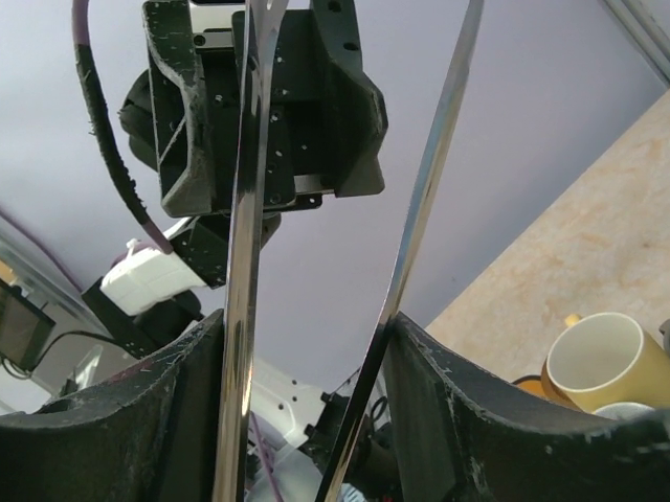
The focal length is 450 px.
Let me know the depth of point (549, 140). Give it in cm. Somewhere near 81.9 centimetres.
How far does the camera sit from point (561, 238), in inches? 27.4 inches or so.
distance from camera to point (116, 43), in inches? 27.2 inches, roughly.
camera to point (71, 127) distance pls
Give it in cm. Looks like 72.7 centimetres.
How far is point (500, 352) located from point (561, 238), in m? Roughly 0.210 metres.
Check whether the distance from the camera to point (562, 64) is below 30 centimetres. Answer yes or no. No
